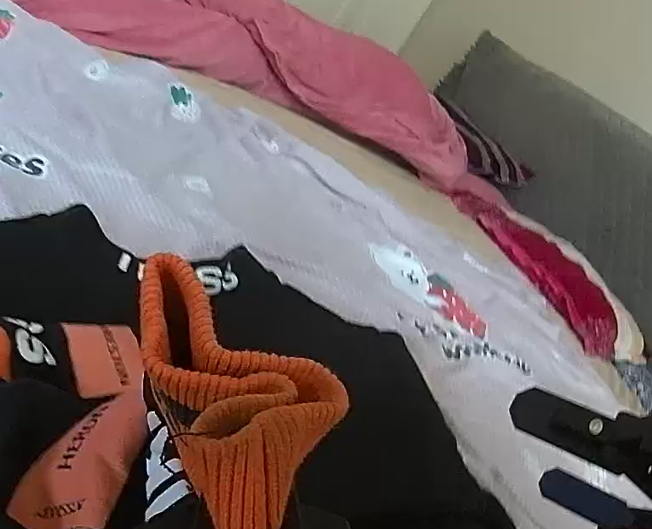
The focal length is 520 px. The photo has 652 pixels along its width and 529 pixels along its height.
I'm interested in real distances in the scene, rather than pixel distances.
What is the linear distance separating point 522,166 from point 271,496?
1849mm

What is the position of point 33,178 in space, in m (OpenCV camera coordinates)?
(-0.204, -0.069, 0.328)

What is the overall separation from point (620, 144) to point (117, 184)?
167.4 centimetres

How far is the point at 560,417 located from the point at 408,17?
3.06 meters

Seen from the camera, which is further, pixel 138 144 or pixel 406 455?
pixel 138 144

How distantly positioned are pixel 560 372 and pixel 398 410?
454mm

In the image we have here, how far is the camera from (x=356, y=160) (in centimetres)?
108.6

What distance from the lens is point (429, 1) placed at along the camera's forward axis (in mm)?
2771

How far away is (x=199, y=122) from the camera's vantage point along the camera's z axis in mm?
640

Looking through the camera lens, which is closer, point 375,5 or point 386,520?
point 386,520

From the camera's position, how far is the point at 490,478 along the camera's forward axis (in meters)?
0.36

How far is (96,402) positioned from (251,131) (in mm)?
550

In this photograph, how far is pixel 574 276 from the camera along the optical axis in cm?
115.6

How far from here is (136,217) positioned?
0.37 m

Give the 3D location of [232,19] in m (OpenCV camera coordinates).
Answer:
(-0.176, -0.524, 1.005)

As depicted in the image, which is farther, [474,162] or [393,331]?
[474,162]

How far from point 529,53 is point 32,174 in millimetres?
2424

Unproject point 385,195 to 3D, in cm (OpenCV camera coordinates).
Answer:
(9.1, -10.5, 78.7)

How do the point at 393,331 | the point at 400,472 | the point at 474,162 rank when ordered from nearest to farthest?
the point at 400,472
the point at 393,331
the point at 474,162

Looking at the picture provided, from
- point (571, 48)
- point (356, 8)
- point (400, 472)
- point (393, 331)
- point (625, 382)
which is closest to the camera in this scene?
point (400, 472)

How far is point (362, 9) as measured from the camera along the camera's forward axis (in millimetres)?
2687

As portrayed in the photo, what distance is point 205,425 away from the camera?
0.10 metres

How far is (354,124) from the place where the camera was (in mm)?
1194
